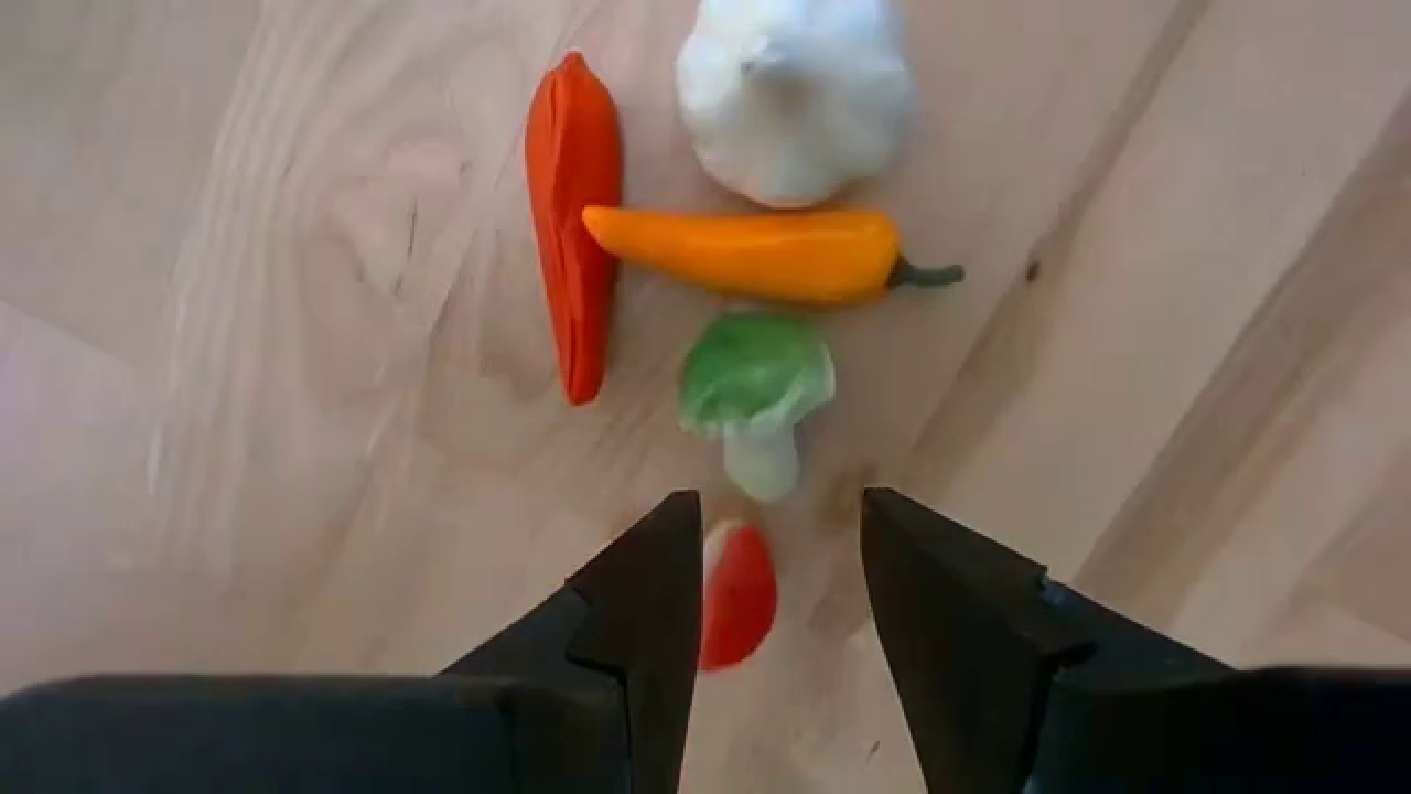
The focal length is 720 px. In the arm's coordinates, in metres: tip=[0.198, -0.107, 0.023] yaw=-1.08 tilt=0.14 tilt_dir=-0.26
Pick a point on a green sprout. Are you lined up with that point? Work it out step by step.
Green sprout: at (752, 387)
Where the gripper would land: (757, 484)
Gap right in the image ≈ -0.003 m
Gap up in the image ≈ 0.020 m
Image right, in the arm's axes = (cos(yaw), sin(yaw)) = (cos(-1.08), sin(-1.08)) = (0.471, -0.882)
Image up, in the arm's axes = (-sin(yaw), cos(yaw)) = (0.882, 0.471)
Move = gap right * image right + gap up * image up = -0.003 * (0.471, -0.882) + 0.020 * (0.882, 0.471) = (0.016, 0.012) m
Goal = tip + move = (0.198, -0.107) + (0.016, 0.012) = (0.214, -0.095) m
Length of the move = sqrt(0.016^2 + 0.012^2) = 0.02000 m
Lined up (within 0.02 m)? 0.02000 >= 0.02, so no
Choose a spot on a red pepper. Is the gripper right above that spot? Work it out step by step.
Red pepper: at (576, 217)
Where the gripper would land: (757, 484)
Gap right in the image ≈ -0.030 m
Gap up in the image ≈ 0.047 m
Image right, in the arm's axes = (cos(yaw), sin(yaw)) = (cos(-1.08), sin(-1.08)) = (0.471, -0.882)
Image up, in the arm's axes = (-sin(yaw), cos(yaw)) = (0.882, 0.471)
Move = gap right * image right + gap up * image up = -0.030 * (0.471, -0.882) + 0.047 * (0.882, 0.471) = (0.027, 0.049) m
Goal = tip + move = (0.198, -0.107) + (0.027, 0.049) = (0.225, -0.058) m
Length of the move = sqrt(0.027^2 + 0.049^2) = 0.056 m
Lined up (within 0.02 m)? 0.056 >= 0.02, so no
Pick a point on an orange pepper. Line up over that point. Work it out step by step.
Orange pepper: at (752, 252)
Where the gripper would land: (757, 484)
Gap right in the image ≈ -0.002 m
Gap up in the image ≈ 0.041 m
Image right, in the arm's axes = (cos(yaw), sin(yaw)) = (cos(-1.08), sin(-1.08)) = (0.471, -0.882)
Image up, in the arm's axes = (-sin(yaw), cos(yaw)) = (0.882, 0.471)
Move = gap right * image right + gap up * image up = -0.002 * (0.471, -0.882) + 0.041 * (0.882, 0.471) = (0.035, 0.021) m
Goal = tip + move = (0.198, -0.107) + (0.035, 0.021) = (0.233, -0.086) m
Length of the move = sqrt(0.035^2 + 0.021^2) = 0.041 m
Lined up already (within 0.02 m)? 0.041 >= 0.02, so no
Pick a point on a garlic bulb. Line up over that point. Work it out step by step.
Garlic bulb: at (796, 89)
Where the gripper would land: (757, 484)
Gap right in the image ≈ 0.002 m
Gap up in the image ≈ 0.063 m
Image right, in the arm's axes = (cos(yaw), sin(yaw)) = (cos(-1.08), sin(-1.08)) = (0.471, -0.882)
Image up, in the arm's axes = (-sin(yaw), cos(yaw)) = (0.882, 0.471)
Move = gap right * image right + gap up * image up = 0.002 * (0.471, -0.882) + 0.063 * (0.882, 0.471) = (0.057, 0.028) m
Goal = tip + move = (0.198, -0.107) + (0.057, 0.028) = (0.255, -0.079) m
Length of the move = sqrt(0.057^2 + 0.028^2) = 0.064 m
Lined up already (within 0.02 m)? 0.064 >= 0.02, so no
